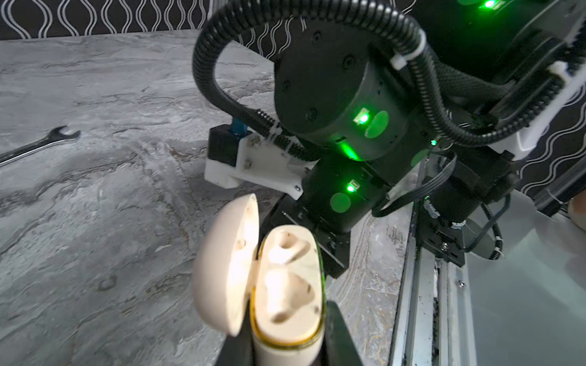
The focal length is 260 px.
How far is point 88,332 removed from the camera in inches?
7.97

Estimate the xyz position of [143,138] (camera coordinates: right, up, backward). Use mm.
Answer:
(-211, 60, -363)

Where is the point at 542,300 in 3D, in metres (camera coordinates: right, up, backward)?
(0.367, -0.160, -0.391)

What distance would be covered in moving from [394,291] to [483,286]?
0.505 feet

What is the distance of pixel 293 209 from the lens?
0.19 meters

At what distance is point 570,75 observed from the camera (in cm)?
13.0

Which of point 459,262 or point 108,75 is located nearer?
point 459,262

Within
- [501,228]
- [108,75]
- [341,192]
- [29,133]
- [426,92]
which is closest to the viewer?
[426,92]

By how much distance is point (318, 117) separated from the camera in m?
0.12

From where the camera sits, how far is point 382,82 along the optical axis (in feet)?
0.38

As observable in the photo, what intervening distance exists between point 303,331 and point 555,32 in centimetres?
19.0

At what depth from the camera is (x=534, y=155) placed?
0.61 meters

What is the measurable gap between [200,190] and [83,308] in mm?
156

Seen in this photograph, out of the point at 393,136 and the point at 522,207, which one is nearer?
the point at 393,136

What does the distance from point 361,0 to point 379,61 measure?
0.03 metres

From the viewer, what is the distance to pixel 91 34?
1.826 ft

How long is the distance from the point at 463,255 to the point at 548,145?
0.42m

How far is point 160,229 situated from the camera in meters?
0.28

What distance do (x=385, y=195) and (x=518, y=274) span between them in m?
0.39

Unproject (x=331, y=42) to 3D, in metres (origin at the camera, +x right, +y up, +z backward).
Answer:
(0.018, 0.064, -0.123)

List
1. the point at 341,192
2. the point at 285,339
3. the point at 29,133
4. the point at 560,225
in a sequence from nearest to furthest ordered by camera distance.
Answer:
the point at 285,339
the point at 341,192
the point at 29,133
the point at 560,225

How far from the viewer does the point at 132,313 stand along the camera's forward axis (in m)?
0.22

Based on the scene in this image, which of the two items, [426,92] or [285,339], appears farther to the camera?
[426,92]
